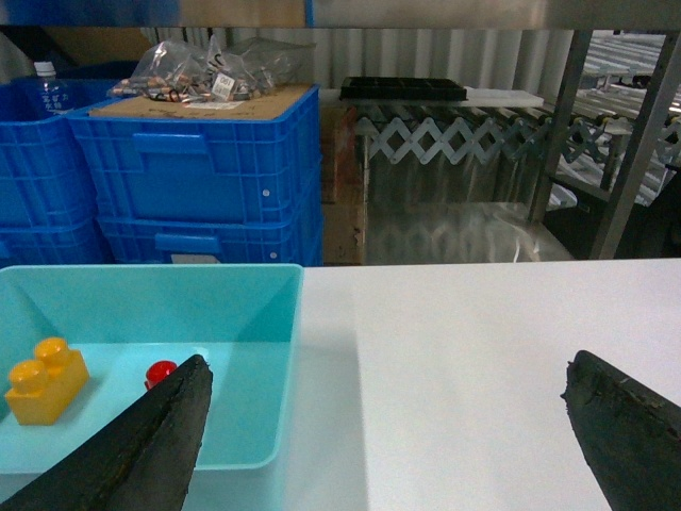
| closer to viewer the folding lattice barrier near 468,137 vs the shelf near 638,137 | The shelf |
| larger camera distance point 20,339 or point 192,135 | Point 192,135 |
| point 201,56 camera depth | 31.4 in |
